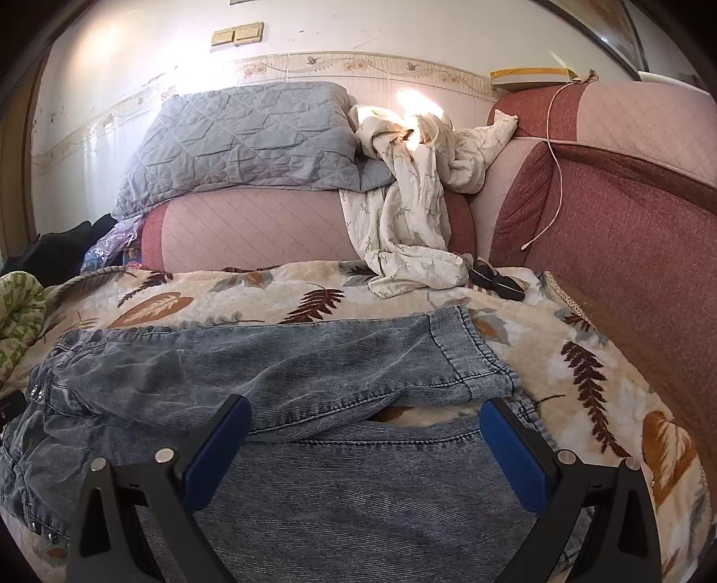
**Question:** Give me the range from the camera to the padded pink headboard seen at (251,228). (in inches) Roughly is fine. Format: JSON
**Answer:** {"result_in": 20}

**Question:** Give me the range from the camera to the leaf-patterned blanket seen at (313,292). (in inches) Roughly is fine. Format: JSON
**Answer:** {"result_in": 17}

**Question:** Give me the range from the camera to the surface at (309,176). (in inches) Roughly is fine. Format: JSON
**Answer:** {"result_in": 19}

